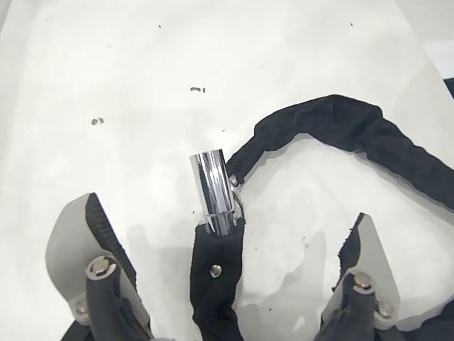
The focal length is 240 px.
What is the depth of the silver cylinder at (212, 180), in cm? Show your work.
True size ≈ 4.6 cm
Edges: (205, 151), (225, 235)
Apparent size = √((225 - 205)² + (235 - 151)²) = 86 px
Depth = focal length · true size / apparent size = 240 · 4.6 / 86 = 12.8 cm
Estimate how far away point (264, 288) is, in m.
0.151
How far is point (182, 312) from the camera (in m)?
0.148
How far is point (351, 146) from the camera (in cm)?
17.0
